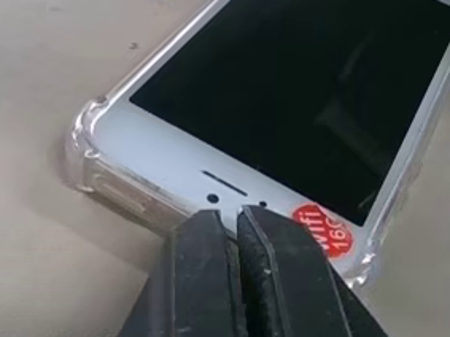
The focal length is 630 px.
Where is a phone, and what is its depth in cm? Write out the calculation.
Location: (291, 99)
Opposite edges: (168, 38), (420, 153)
Size in pixels = sqrt((420 - 168)^2 + (153 - 38)^2) = 277 px
Physical size: about 5.9 cm
Depth = focal length * physical size / size in pixels = 630 * 5.9 / 277 = 13.4 cm
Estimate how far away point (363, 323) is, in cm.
6.7
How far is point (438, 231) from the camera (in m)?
0.124
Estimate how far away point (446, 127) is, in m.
0.145
